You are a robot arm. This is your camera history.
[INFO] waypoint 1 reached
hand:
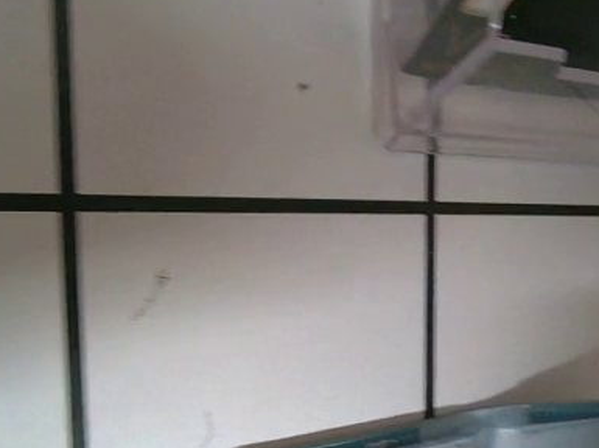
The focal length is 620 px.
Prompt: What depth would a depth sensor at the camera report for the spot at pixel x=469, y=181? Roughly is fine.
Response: about 19 cm

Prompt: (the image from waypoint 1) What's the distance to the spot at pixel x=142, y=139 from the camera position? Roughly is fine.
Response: about 15 cm

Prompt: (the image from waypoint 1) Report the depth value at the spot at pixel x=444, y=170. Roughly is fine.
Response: about 19 cm

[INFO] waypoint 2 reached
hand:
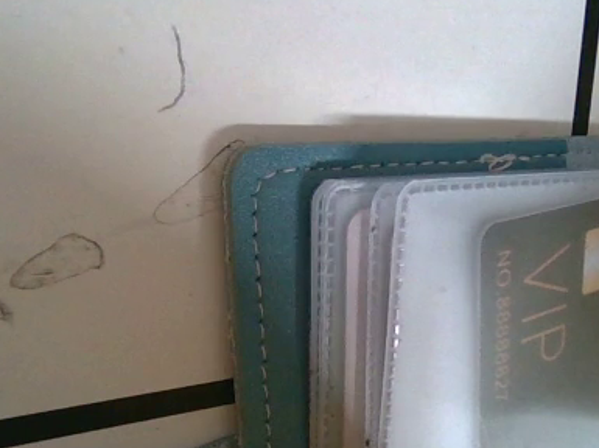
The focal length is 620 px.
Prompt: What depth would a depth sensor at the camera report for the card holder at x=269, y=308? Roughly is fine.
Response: about 8 cm

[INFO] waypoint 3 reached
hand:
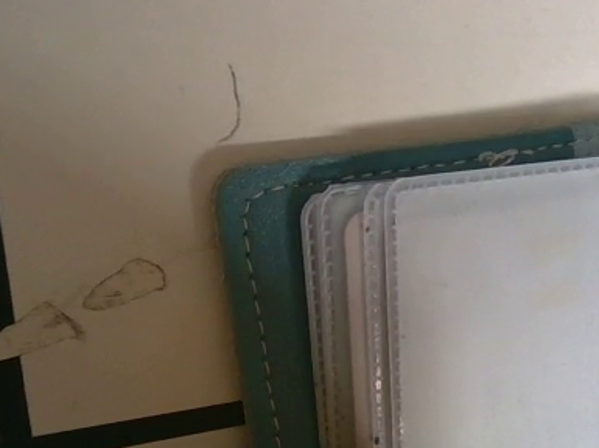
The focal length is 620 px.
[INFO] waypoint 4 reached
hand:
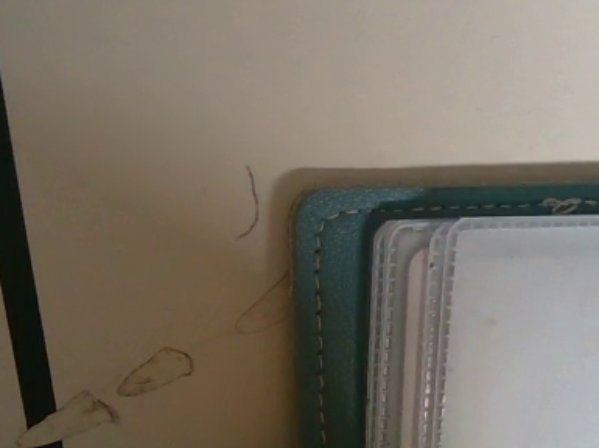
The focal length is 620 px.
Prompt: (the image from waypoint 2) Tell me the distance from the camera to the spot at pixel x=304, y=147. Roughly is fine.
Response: about 8 cm

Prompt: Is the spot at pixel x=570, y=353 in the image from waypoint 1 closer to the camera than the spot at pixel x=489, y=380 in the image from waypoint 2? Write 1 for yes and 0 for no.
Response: 0

